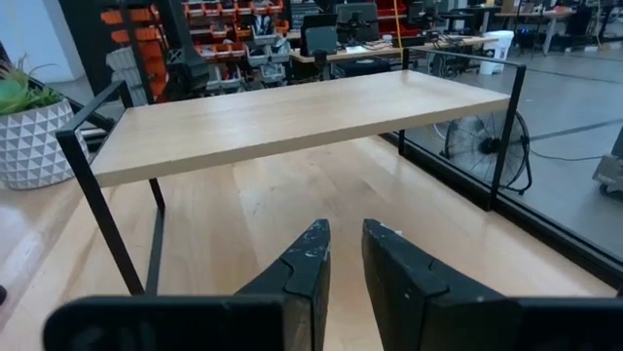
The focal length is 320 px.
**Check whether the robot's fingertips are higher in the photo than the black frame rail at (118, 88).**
no

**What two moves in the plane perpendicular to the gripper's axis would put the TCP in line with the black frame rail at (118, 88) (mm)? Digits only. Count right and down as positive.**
(-233, -26)

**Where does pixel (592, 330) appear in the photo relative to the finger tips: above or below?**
below

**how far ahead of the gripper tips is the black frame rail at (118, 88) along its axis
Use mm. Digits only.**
270

